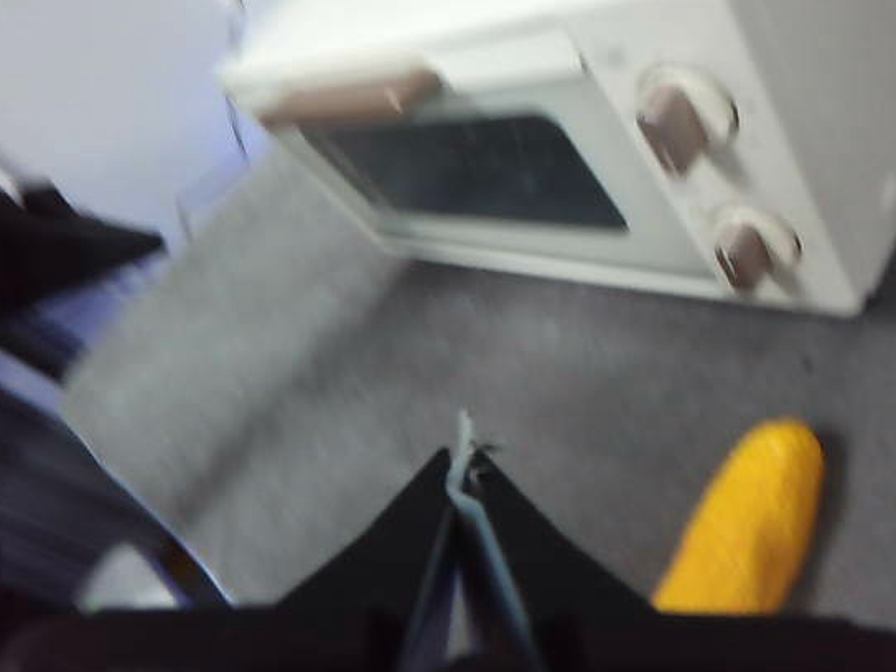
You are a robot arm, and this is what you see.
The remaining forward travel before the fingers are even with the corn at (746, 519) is 12.8 centimeters.
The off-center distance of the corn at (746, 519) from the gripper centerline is 11.1 centimeters right.
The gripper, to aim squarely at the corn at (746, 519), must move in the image down.
